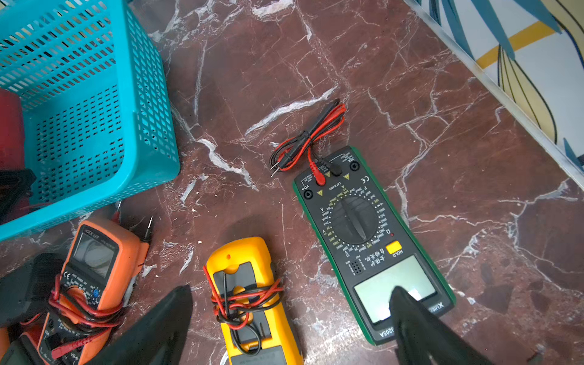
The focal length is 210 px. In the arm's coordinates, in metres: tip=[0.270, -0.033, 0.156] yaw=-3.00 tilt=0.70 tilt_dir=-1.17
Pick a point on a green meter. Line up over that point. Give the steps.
Green meter: at (378, 257)
Going straight down, the gripper lands at: (315, 254)
Gap right in the picture ≈ 0.063 m
Gap up in the picture ≈ 0.003 m
Picture right, in the arm's axes = (cos(yaw), sin(yaw)) = (cos(-3.00), sin(-3.00)) = (-0.990, -0.141)
Picture up, in the arm's axes = (-sin(yaw), cos(yaw)) = (0.141, -0.990)
Move = gap right × picture right + gap up × picture up = 0.063 × (-0.990, -0.141) + 0.003 × (0.141, -0.990) = (-0.062, -0.012) m
Goal = tip + move = (0.270, -0.033) + (-0.062, -0.012) = (0.208, -0.045) m
Distance to move = √((-0.062)² + (-0.012)²) = 0.063 m
Lined up already (within 0.02 m)? 0.063 ≥ 0.02, so no
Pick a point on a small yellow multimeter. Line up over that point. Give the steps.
Small yellow multimeter: at (258, 332)
Going straight down, the gripper lands at: (315, 254)
Gap right in the picture ≈ -0.054 m
Gap up in the picture ≈ -0.065 m
Picture right, in the arm's axes = (cos(yaw), sin(yaw)) = (cos(-3.00), sin(-3.00)) = (-0.990, -0.141)
Picture up, in the arm's axes = (-sin(yaw), cos(yaw)) = (0.141, -0.990)
Move = gap right × picture right + gap up × picture up = -0.054 × (-0.990, -0.141) + (-0.065) × (0.141, -0.990) = (0.044, 0.072) m
Goal = tip + move = (0.270, -0.033) + (0.044, 0.072) = (0.314, 0.039) m
Distance to move = √(0.044² + 0.072²) = 0.084 m
Lined up already (within 0.02 m)? 0.084 ≥ 0.02, so no
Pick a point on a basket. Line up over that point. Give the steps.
Basket: at (82, 70)
Going straight down, the gripper lands at: (315, 254)
Gap right in the picture ≈ -0.354 m
Gap up in the picture ≈ 0.251 m
Picture right, in the arm's axes = (cos(yaw), sin(yaw)) = (cos(-3.00), sin(-3.00)) = (-0.990, -0.141)
Picture up, in the arm's axes = (-sin(yaw), cos(yaw)) = (0.141, -0.990)
Move = gap right × picture right + gap up × picture up = -0.354 × (-0.990, -0.141) + 0.251 × (0.141, -0.990) = (0.386, -0.199) m
Goal = tip + move = (0.270, -0.033) + (0.386, -0.199) = (0.656, -0.232) m
Distance to move = √(0.386² + (-0.199)²) = 0.434 m
Lined up already (within 0.02 m)? 0.434 ≥ 0.02, so no
